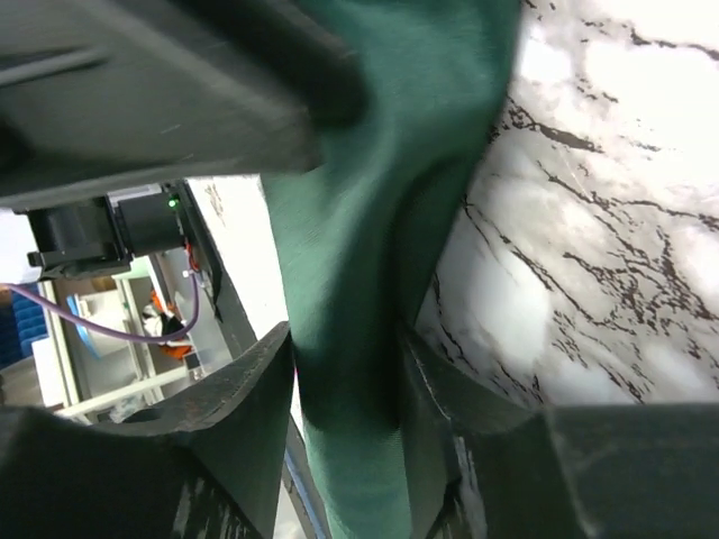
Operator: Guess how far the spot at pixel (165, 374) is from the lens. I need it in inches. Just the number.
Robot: 76.4
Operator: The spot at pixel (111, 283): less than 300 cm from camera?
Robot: Yes
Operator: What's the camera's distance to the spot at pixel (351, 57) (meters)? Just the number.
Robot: 0.080
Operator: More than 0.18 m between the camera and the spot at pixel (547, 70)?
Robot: No
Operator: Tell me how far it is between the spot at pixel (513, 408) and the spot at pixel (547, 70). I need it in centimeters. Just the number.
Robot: 6.2
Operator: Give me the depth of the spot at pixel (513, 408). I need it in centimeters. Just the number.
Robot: 7.6
